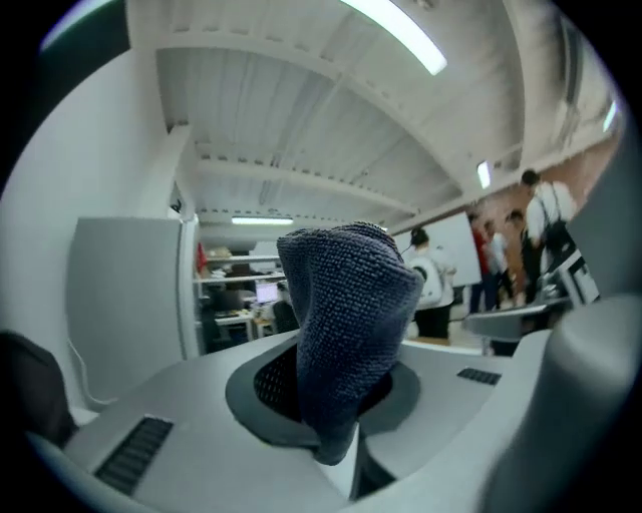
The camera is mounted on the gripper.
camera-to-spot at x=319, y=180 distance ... 2.47 m
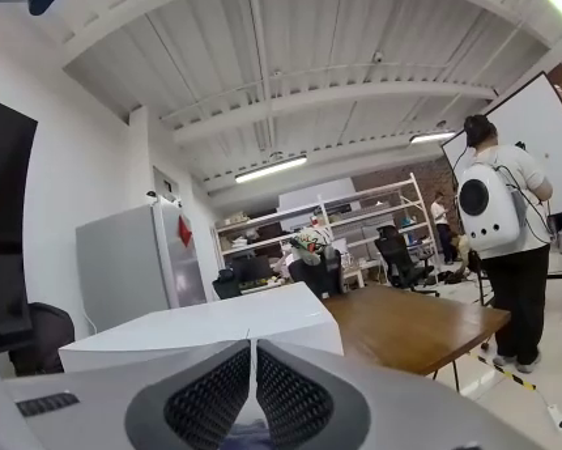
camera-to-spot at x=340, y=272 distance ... 1.91 m
